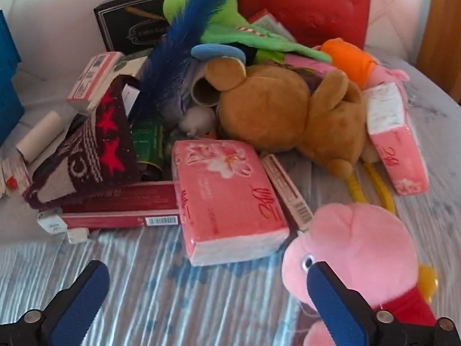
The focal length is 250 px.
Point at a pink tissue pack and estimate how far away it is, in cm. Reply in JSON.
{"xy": [229, 194], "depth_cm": 21.4}
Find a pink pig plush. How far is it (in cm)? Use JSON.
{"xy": [360, 259], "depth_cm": 14.2}
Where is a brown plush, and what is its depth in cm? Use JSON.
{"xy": [286, 108], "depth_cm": 23.3}
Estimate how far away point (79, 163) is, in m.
0.199
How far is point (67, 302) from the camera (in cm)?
7.4
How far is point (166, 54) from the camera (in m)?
0.269
